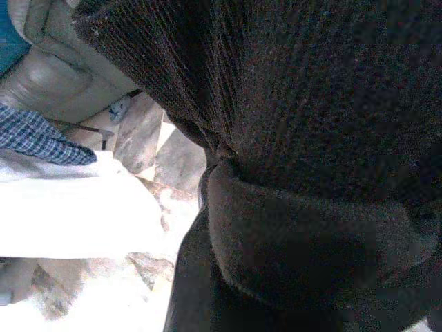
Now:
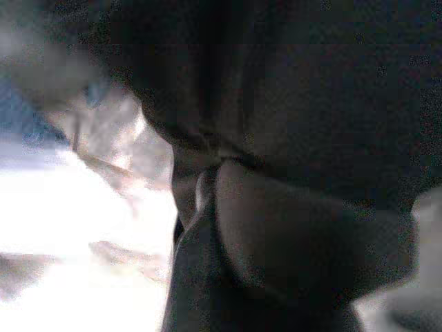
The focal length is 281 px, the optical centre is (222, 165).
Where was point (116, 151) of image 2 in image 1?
[140, 163]
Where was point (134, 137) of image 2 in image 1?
[157, 148]
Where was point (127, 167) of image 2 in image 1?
[152, 178]
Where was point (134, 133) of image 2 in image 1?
[157, 144]
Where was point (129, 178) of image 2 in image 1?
[155, 189]
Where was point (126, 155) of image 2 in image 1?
[151, 167]
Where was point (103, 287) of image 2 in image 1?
[136, 296]
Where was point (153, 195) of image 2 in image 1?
[179, 203]
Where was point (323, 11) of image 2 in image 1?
out of view
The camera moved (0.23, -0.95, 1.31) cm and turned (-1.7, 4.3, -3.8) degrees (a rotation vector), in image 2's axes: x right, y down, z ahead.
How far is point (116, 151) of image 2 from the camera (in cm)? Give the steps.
Same point in image 1: (140, 163)
Lens distortion: small
Without the rotation = (140, 163) rotated by (1.7, -4.3, 3.8) degrees = (117, 148)
Shift in y = 148 - 151 = -3 px, too small to triangulate
Depth by eye ~ 106.3 cm
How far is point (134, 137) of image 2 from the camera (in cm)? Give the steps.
Same point in image 1: (157, 148)
Lens distortion: small
Without the rotation = (157, 148) rotated by (1.7, -4.3, 3.8) degrees = (136, 134)
Shift in y = 134 - 137 = -3 px, too small to triangulate
Depth by eye ~ 103.8 cm
